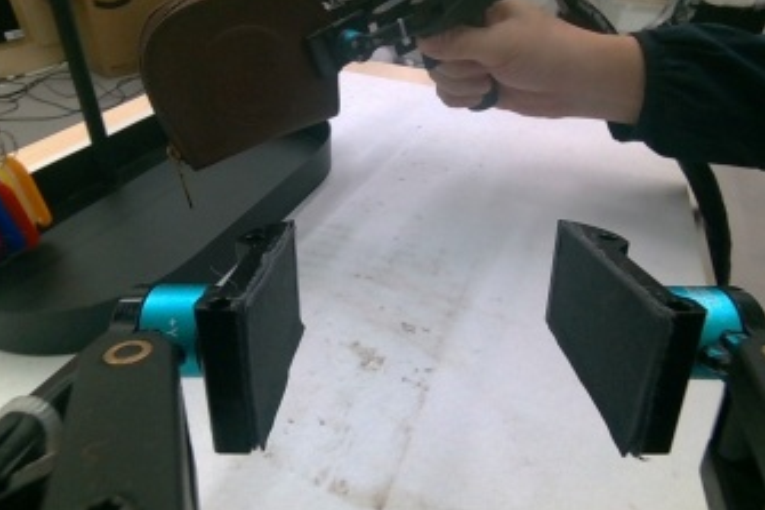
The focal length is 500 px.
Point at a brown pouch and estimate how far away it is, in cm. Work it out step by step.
Position in the image: (238, 90)
Endpoints: (148, 98), (308, 36)
Apparent size = sqrt((308 - 148)^2 + (98 - 36)^2) = 172 px
True size: about 8.9 cm
Depth = focal length * true size / apparent size = 500 * 8.9 / 172 = 25.9 cm
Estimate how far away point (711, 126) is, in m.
0.351
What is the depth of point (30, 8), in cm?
226.1
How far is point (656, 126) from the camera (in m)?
0.359
